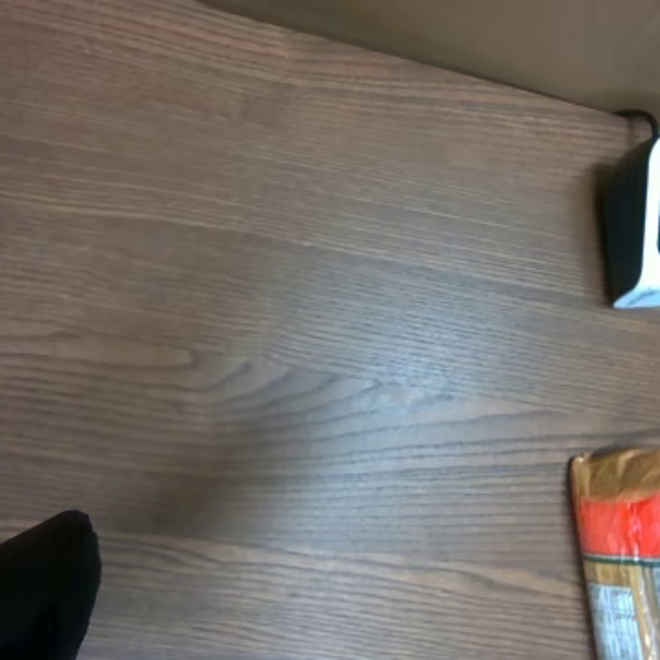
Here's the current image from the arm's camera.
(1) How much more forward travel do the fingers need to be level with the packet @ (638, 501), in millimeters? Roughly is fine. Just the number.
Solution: 268
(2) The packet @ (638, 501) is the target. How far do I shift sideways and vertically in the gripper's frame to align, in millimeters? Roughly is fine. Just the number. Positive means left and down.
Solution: -169, 228
